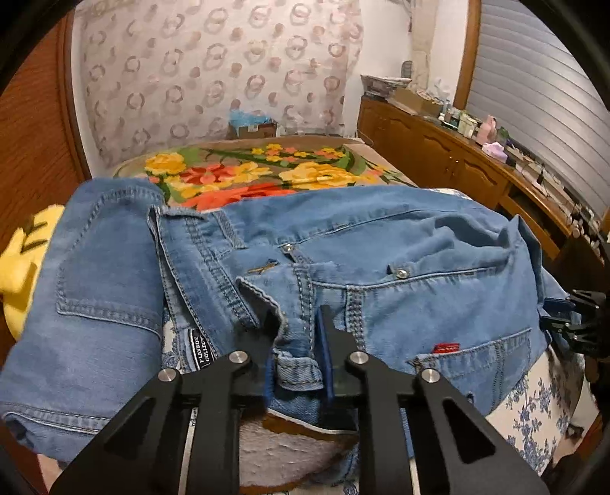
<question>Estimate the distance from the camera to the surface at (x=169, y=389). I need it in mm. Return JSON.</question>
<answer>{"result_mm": 55}</answer>
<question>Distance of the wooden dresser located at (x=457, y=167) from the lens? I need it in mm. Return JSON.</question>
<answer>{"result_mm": 1087}</answer>
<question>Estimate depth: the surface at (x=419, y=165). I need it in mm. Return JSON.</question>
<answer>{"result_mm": 1360}</answer>
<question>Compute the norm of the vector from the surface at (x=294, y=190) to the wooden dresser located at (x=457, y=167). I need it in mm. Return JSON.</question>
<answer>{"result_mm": 1035}</answer>
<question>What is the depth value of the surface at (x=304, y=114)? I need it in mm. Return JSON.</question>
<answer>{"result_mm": 1663}</answer>
